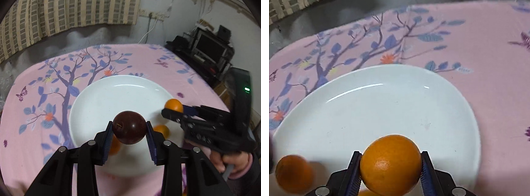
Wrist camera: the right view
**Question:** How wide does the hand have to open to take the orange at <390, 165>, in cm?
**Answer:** 3.7 centimeters.

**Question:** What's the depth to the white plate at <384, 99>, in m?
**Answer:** 0.248 meters.

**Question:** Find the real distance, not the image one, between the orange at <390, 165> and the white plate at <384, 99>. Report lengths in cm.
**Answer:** 15.7 centimeters.

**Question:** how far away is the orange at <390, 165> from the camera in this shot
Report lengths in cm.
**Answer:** 9.6 centimeters.

